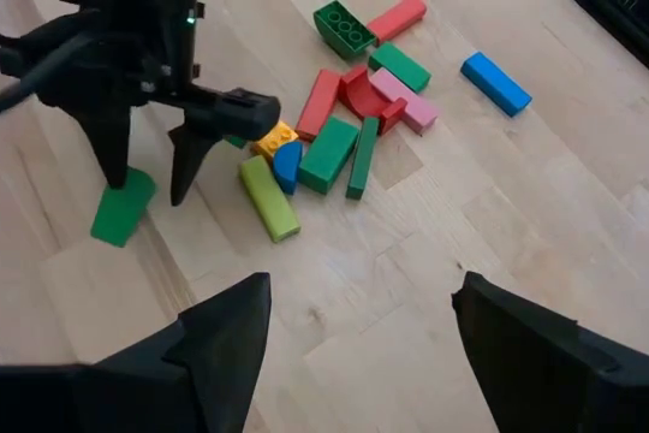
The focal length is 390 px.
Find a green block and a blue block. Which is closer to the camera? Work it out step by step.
Green block: pixel (124, 203), depth ≈ 32.5 cm
Blue block: pixel (481, 71), depth ≈ 39.8 cm
Depths: 32.5 < 39.8
Answer: green block
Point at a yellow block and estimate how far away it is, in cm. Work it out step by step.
Location: (281, 136)
Endpoints: (261, 154), (290, 127)
Apparent size = √((290 − 261)² + (154 − 127)²) = 40 px
True size ≈ 3.6 cm
Distance = focal length × true size ÷ apparent size = 390 × 3.6 ÷ 40 = 35.1 cm
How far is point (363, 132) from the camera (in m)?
0.350
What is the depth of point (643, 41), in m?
0.433
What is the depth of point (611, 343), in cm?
6.8
